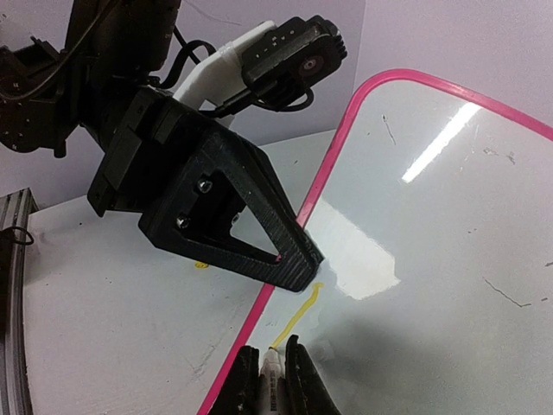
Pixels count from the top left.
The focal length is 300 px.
camera depth of the spot at pixel [47, 107]:
15.1 centimeters
true distance the spot at pixel [378, 360] to the spot at pixel [197, 267]:
28.9 centimeters
the spot at pixel [423, 47] z-depth:
49.9 centimeters
closer to viewer the spot at pixel [197, 267] vs the spot at pixel [368, 110]:
The spot at pixel [368, 110]
the spot at pixel [299, 188] camera depth:
51.9 centimeters
